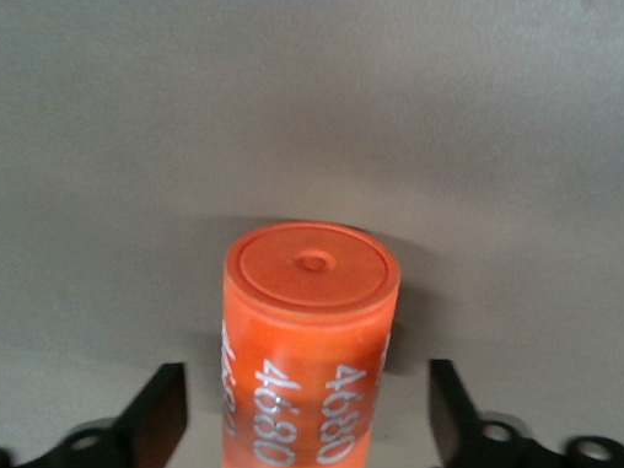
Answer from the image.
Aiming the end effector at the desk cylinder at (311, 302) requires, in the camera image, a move up.
